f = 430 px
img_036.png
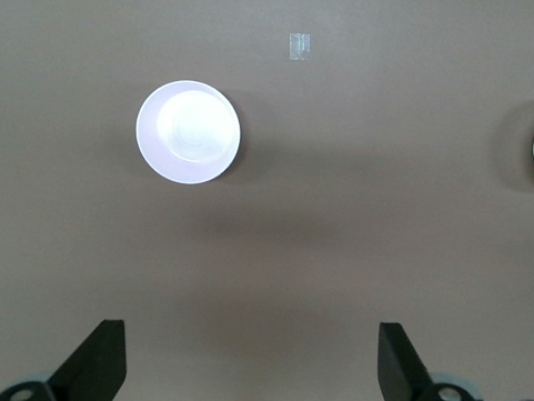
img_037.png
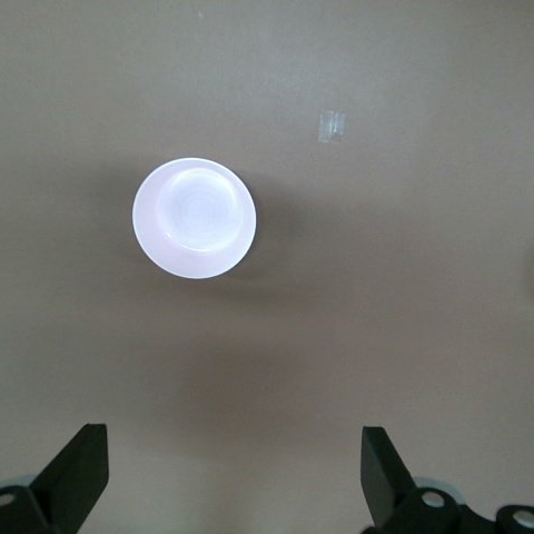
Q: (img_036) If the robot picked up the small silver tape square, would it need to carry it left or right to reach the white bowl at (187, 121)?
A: left
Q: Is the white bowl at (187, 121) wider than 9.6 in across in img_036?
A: no
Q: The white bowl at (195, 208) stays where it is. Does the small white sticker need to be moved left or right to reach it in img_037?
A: left
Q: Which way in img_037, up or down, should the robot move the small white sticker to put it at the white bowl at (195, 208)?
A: down
